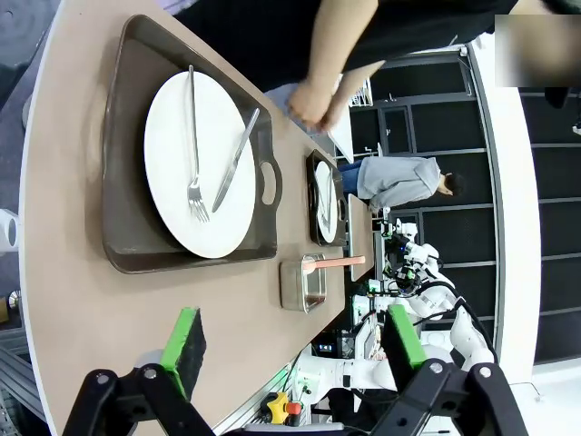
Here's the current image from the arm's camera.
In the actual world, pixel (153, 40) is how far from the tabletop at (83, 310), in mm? 312 millimetres
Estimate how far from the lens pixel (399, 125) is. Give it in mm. 4165 millimetres
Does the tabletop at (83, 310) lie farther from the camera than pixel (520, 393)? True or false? false
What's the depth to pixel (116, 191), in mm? 304 millimetres
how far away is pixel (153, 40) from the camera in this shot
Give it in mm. 334 millimetres
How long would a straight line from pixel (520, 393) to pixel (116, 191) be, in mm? 4535 millimetres
